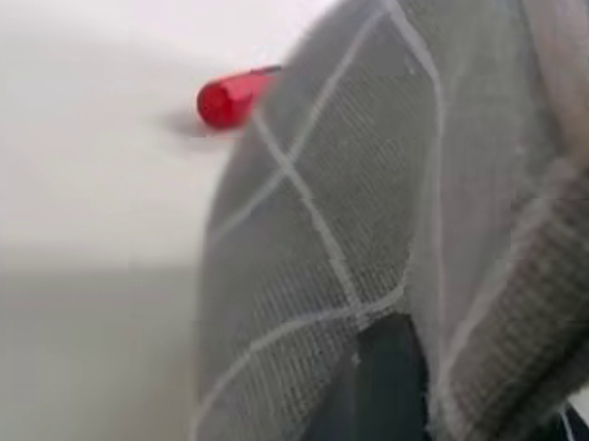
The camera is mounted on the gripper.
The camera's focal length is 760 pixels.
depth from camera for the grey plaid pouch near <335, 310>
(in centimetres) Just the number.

10.5

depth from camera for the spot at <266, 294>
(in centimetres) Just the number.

12.0

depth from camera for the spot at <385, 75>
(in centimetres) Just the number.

12.0

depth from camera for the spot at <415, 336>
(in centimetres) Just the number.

8.0

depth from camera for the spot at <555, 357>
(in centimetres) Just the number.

5.8

